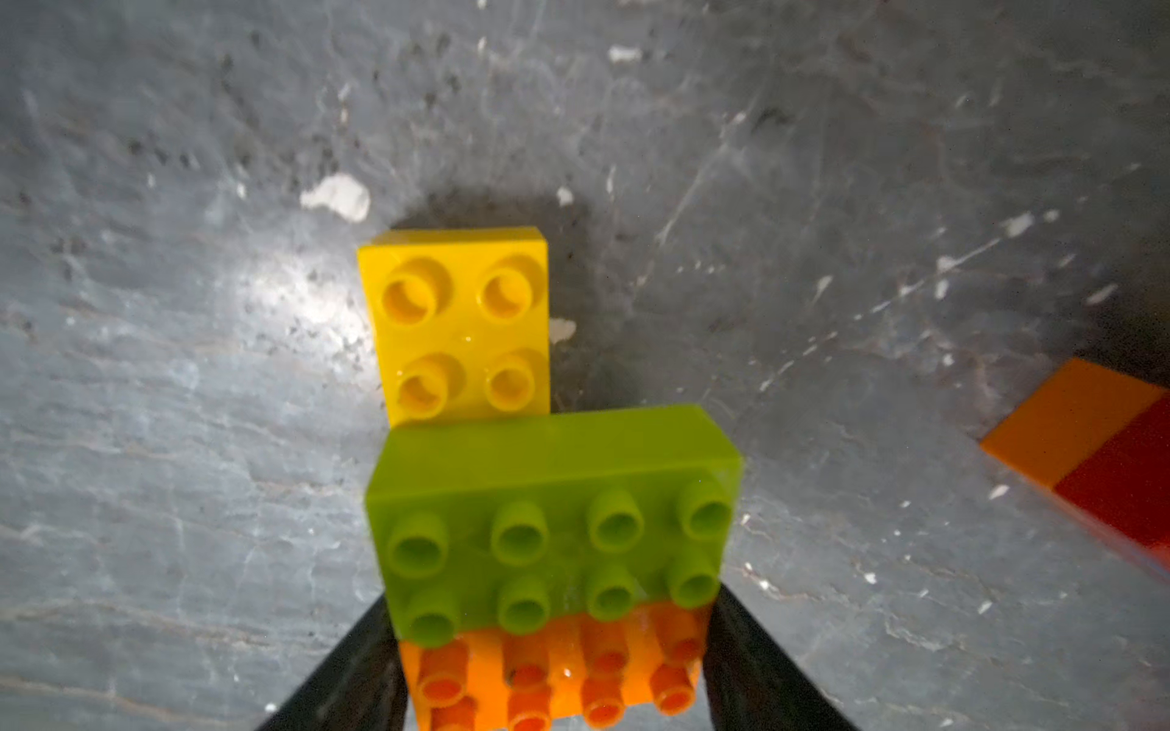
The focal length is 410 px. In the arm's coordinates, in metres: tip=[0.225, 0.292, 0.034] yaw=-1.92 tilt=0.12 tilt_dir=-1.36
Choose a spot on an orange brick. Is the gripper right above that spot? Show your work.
Orange brick: pixel (557, 677)
Going straight down, the gripper lands at: (568, 600)
Error right in the picture ≈ -0.003 m
Error up in the picture ≈ -0.009 m
Picture right, in the arm's axes = (cos(yaw), sin(yaw)) = (cos(-1.92), sin(-1.92)) = (-0.342, -0.940)
Picture up, in the arm's axes = (-sin(yaw), cos(yaw)) = (0.940, -0.342)
Move = error right * picture right + error up * picture up = -0.003 * (-0.342, -0.940) + (-0.009) * (0.940, -0.342) = (-0.007, 0.006) m
New position = tip + move = (0.225, 0.292) + (-0.007, 0.006) = (0.218, 0.298) m
Length of the move = sqrt((-0.007)^2 + 0.006^2) = 0.009 m
Lined up (within 0.02 m)? 0.009 < 0.02, so yes
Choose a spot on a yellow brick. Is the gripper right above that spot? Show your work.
Yellow brick: pixel (461, 323)
Going straight down, the gripper lands at: (568, 600)
Error right in the picture ≈ -0.019 m
Error up in the picture ≈ 0.062 m
Picture right, in the arm's axes = (cos(yaw), sin(yaw)) = (cos(-1.92), sin(-1.92)) = (-0.342, -0.940)
Picture up, in the arm's axes = (-sin(yaw), cos(yaw)) = (0.940, -0.342)
Move = error right * picture right + error up * picture up = -0.019 * (-0.342, -0.940) + 0.062 * (0.940, -0.342) = (0.065, -0.003) m
New position = tip + move = (0.225, 0.292) + (0.065, -0.003) = (0.290, 0.289) m
Length of the move = sqrt(0.065^2 + (-0.003)^2) = 0.065 m
Lined up (within 0.02 m)? 0.065 >= 0.02, so no
